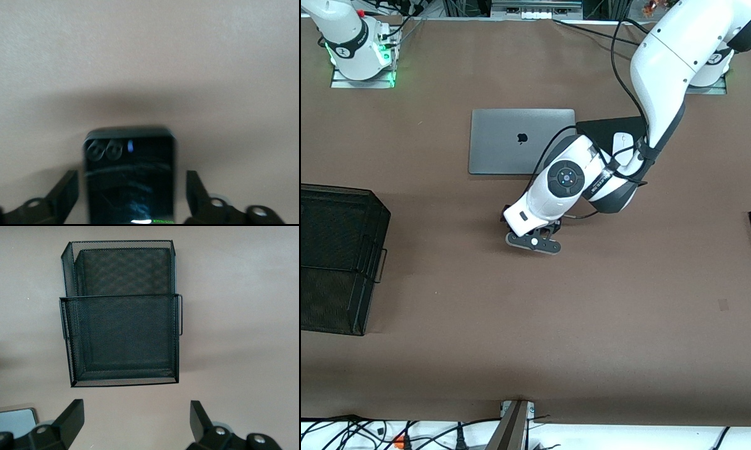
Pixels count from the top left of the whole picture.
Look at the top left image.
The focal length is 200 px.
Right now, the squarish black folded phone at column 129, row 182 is 0.007m from the gripper tips.
